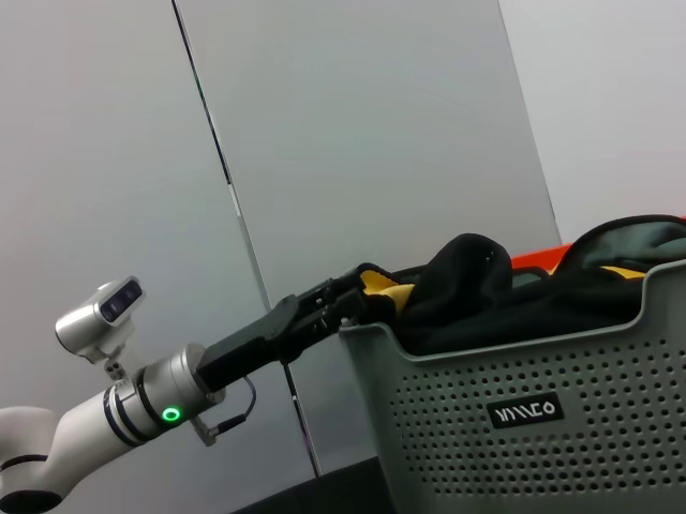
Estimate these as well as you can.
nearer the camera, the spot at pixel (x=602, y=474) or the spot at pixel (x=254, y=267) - the spot at pixel (x=602, y=474)
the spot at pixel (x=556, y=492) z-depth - 50.9 cm
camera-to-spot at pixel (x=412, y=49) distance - 77.6 cm
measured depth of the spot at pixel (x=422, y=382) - 53.5 cm
